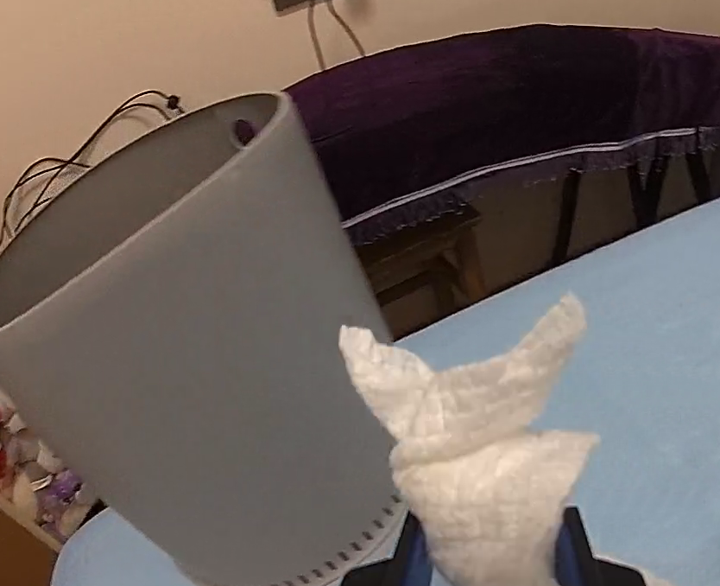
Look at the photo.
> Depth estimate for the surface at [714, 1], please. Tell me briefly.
I'd say 0.916 m.
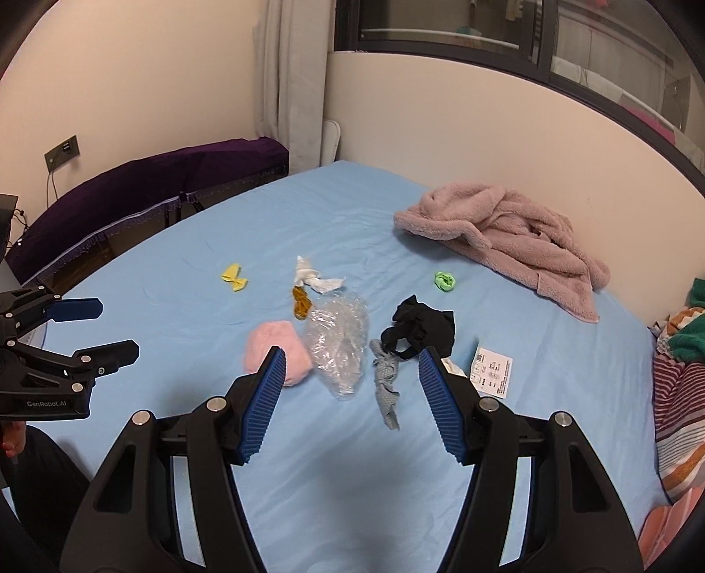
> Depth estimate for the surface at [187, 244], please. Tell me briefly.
I'd say 0.609 m.
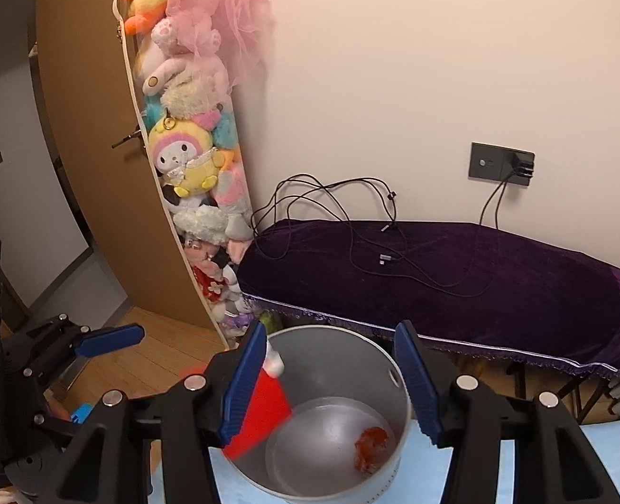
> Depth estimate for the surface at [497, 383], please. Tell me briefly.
I'd say 0.915 m.
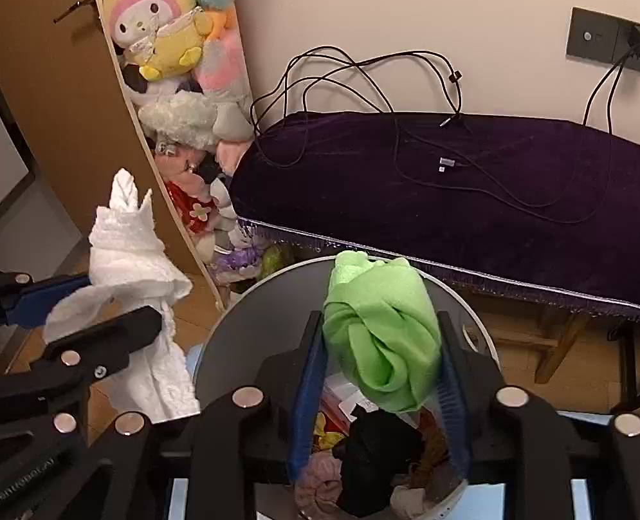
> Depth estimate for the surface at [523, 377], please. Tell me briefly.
I'd say 0.946 m.
